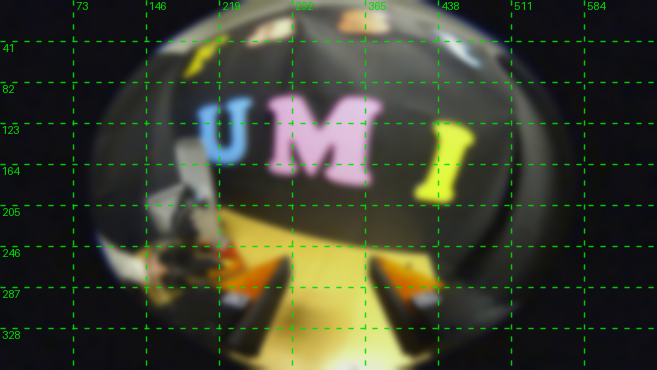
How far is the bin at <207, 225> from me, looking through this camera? The camera sees the bin at <207, 225> at a depth of 16.6 inches.
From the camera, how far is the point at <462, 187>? The z-distance from the camera to the point at <462, 187> is 18.2 inches.
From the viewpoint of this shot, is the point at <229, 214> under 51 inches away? yep
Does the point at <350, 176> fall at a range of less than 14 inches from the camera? nope
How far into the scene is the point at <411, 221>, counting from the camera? Relative to the camera, the point at <411, 221> sits at a depth of 22.2 inches.
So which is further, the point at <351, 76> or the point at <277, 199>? Between the point at <277, 199> and the point at <351, 76>, the one that lies farther from the camera is the point at <277, 199>.
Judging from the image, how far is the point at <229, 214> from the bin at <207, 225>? The vector from the point at <229, 214> to the bin at <207, 225> has a length of 15.6 inches.
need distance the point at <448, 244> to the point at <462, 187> The estimated distance from the point at <462, 187> to the point at <448, 244> is 12.3 inches.
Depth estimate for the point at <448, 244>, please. The point at <448, 244> has a depth from the camera of 22.3 inches.
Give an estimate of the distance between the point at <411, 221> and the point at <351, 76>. The distance of the point at <411, 221> from the point at <351, 76> is about 24.2 inches.
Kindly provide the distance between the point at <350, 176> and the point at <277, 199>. A string stretched from the point at <350, 176> to the point at <277, 199> would measure 12.5 inches.
